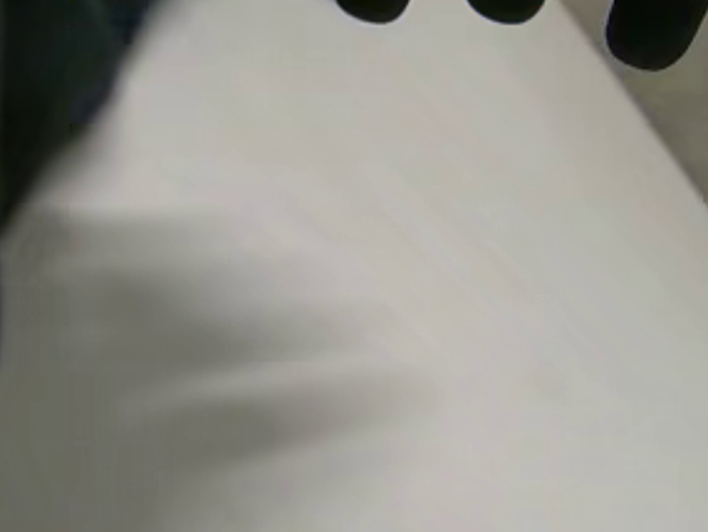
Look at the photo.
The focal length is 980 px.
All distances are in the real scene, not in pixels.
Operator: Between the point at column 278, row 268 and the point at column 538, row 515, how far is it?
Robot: about 113mm
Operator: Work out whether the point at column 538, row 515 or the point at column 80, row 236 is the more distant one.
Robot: the point at column 538, row 515
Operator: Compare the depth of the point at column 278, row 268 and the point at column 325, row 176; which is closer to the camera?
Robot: the point at column 278, row 268
